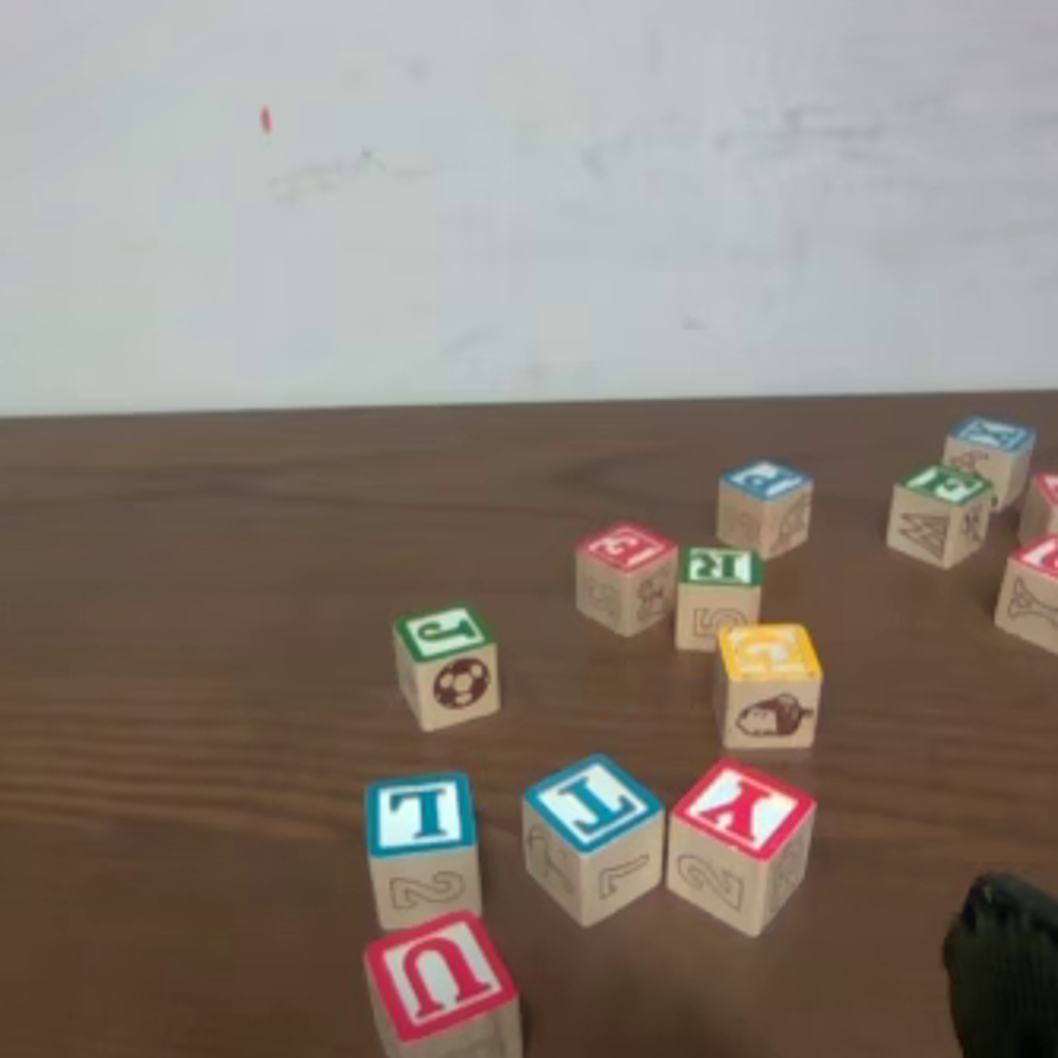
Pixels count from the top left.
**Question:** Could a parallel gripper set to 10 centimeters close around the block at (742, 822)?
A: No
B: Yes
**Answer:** B

